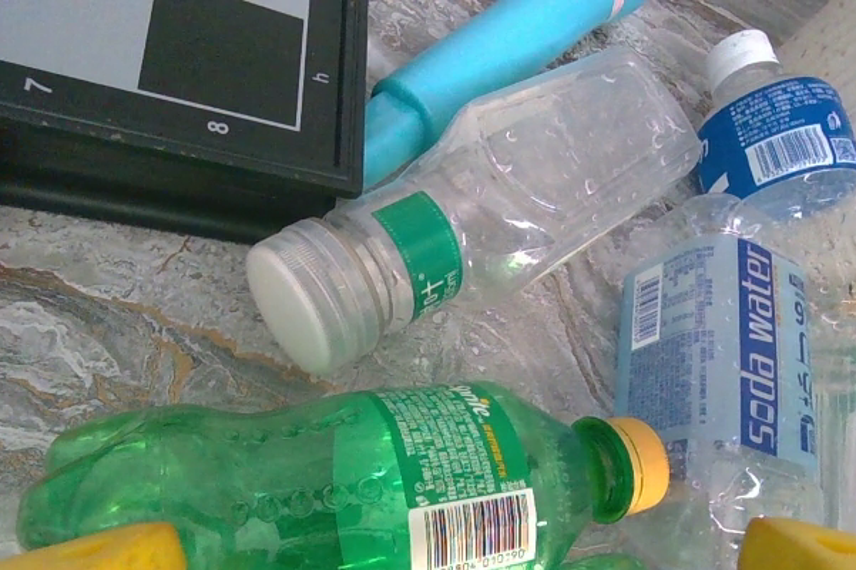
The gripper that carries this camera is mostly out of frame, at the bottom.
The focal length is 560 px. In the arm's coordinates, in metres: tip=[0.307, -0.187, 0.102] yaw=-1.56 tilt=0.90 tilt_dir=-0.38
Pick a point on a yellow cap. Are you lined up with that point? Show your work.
Yellow cap: at (645, 448)
Spot straight below the gripper: (407, 553)
Gap right in the picture ≈ 0.080 m
Gap up in the picture ≈ 0.030 m
Picture right, in the arm's axes = (cos(yaw), sin(yaw)) = (cos(-1.56), sin(-1.56)) = (0.011, -1.000)
Picture up, in the arm's axes = (-sin(yaw), cos(yaw)) = (1.000, 0.011)
Move = gap right · picture right + gap up · picture up = 0.080 · (0.011, -1.000) + 0.030 · (1.000, 0.011) = (0.031, -0.080) m
New position = tip + move = (0.307, -0.187) + (0.031, -0.080) = (0.338, -0.267) m
Distance to move = √(0.031² + (-0.080)²) = 0.086 m
Lined up (within 0.02 m)? 0.086 ≥ 0.02, so no
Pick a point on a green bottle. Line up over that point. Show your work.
Green bottle: at (363, 519)
Spot straight below the gripper: (407, 553)
Gap right in the picture ≈ -0.009 m
Gap up in the picture ≈ 0.006 m
Picture right, in the arm's axes = (cos(yaw), sin(yaw)) = (cos(-1.56), sin(-1.56)) = (0.011, -1.000)
Picture up, in the arm's axes = (-sin(yaw), cos(yaw)) = (1.000, 0.011)
Move = gap right · picture right + gap up · picture up = -0.009 · (0.011, -1.000) + 0.006 · (1.000, 0.011) = (0.006, 0.009) m
New position = tip + move = (0.307, -0.187) + (0.006, 0.009) = (0.313, -0.178) m
Distance to move = √(0.006² + 0.009²) = 0.011 m
Lined up before moving (within 0.02 m)? 0.011 < 0.02, so yes
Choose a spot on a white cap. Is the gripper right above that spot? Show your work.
White cap: at (744, 49)
Spot straight below the gripper: (407, 553)
Gap right in the picture ≈ 0.169 m
Gap up in the picture ≈ 0.228 m
Picture right, in the arm's axes = (cos(yaw), sin(yaw)) = (cos(-1.56), sin(-1.56)) = (0.011, -1.000)
Picture up, in the arm's axes = (-sin(yaw), cos(yaw)) = (1.000, 0.011)
Move = gap right · picture right + gap up · picture up = 0.169 · (0.011, -1.000) + 0.228 · (1.000, 0.011) = (0.230, -0.166) m
New position = tip + move = (0.307, -0.187) + (0.230, -0.166) = (0.537, -0.353) m
Distance to move = √(0.230² + (-0.166)²) = 0.284 m
Lined up (within 0.02 m)? 0.284 ≥ 0.02, so no
